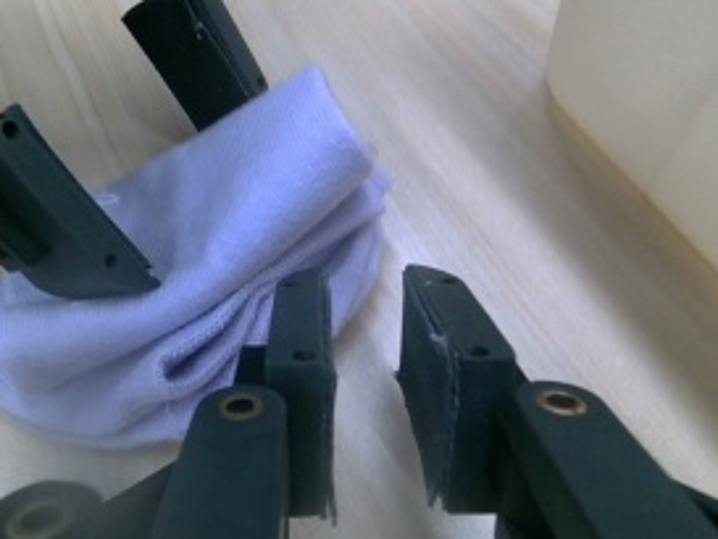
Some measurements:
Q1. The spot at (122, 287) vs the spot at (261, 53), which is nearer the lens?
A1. the spot at (122, 287)

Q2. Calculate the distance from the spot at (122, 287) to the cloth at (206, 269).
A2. roughly 0.023 metres

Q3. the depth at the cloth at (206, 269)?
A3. roughly 0.091 metres

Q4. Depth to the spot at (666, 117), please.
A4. roughly 0.127 metres

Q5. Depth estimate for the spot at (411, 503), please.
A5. roughly 0.116 metres

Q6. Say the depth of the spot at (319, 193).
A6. roughly 0.091 metres

